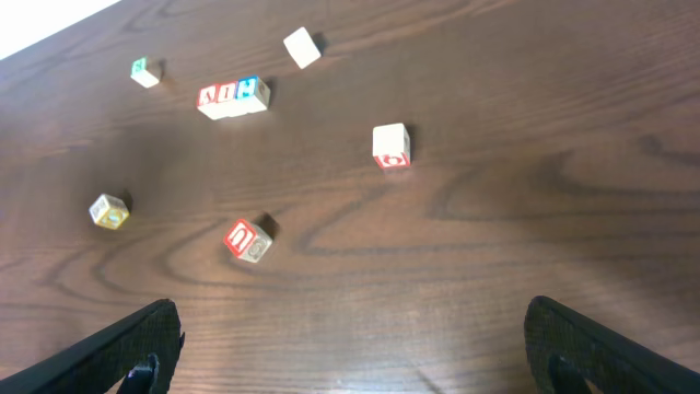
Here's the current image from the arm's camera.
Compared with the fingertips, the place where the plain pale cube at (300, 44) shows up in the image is higher.
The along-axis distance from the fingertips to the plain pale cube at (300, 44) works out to 390 mm.
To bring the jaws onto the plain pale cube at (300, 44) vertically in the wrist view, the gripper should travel 60 mm up.
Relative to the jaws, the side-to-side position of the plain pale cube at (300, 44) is 59 mm to the left.
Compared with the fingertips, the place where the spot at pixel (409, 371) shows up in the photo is lower.
